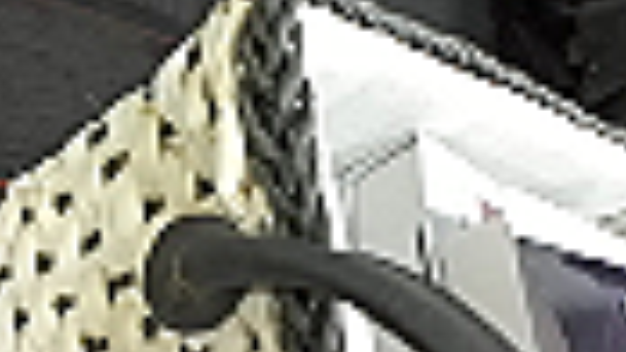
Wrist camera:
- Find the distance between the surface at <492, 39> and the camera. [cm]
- Approximately 211.4cm
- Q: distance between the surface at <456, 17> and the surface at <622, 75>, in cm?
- Approximately 61.9cm
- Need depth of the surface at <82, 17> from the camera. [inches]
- Approximately 46.2in
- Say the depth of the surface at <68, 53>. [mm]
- Approximately 1133mm
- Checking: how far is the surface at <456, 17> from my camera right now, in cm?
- Approximately 200.0cm
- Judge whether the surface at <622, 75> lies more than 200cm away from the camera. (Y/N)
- N
